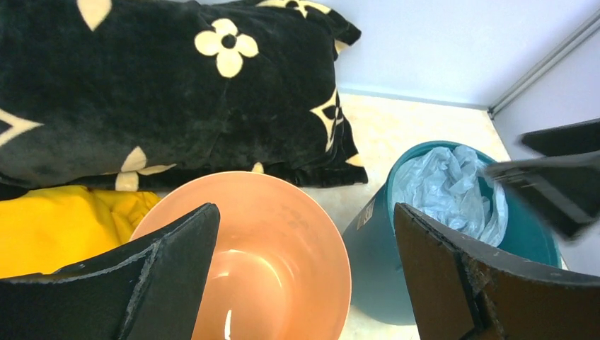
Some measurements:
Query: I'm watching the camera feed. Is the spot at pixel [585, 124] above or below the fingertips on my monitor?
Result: above
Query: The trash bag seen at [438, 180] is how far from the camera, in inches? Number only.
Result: 17.6
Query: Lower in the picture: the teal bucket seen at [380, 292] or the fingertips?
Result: the teal bucket seen at [380, 292]
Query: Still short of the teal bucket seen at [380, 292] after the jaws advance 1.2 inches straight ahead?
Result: yes
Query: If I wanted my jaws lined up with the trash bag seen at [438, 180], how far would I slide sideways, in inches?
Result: 7.7 to the right
